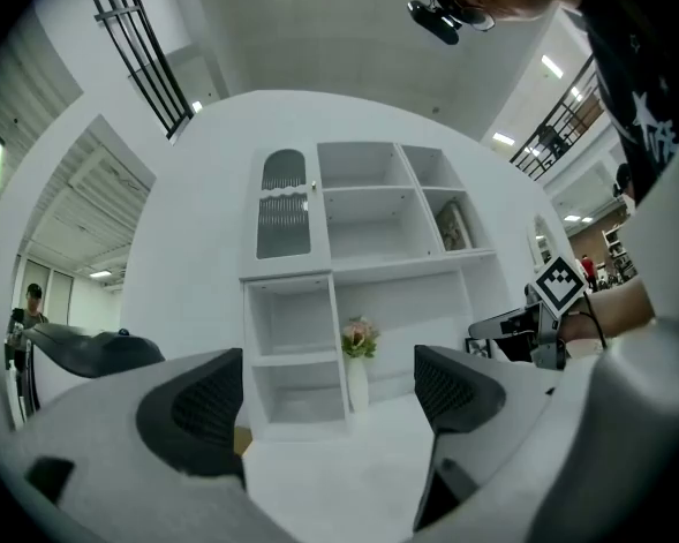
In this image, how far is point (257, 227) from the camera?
0.56m

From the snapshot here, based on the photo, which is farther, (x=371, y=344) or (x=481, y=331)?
(x=371, y=344)

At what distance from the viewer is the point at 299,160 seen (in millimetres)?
657

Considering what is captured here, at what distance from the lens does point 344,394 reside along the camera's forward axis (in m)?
0.44

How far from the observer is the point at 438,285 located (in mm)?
802

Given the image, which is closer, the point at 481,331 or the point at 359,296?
the point at 481,331

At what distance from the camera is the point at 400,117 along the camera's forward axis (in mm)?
1252

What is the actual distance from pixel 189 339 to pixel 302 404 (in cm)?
61.2

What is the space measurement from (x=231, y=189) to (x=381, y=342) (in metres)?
1.18

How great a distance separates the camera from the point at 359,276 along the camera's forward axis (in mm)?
635

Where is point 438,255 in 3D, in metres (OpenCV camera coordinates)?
(0.357, -0.056, 0.583)

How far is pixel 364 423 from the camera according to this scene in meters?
0.47

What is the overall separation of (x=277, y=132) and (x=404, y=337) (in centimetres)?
161.0

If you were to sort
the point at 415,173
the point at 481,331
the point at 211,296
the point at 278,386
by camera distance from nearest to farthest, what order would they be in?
the point at 481,331 → the point at 278,386 → the point at 211,296 → the point at 415,173

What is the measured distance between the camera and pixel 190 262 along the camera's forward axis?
0.75 meters

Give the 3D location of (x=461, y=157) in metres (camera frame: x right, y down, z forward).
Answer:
(1.027, -0.934, 1.125)

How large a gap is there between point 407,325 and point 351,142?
902 mm

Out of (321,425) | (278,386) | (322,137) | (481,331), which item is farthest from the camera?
(322,137)

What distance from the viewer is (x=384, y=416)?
1.610 feet

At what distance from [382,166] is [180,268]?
4.157 feet

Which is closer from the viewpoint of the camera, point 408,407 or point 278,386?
point 408,407

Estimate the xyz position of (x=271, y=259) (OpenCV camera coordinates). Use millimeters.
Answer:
(-214, -36, 523)

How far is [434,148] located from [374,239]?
621 millimetres
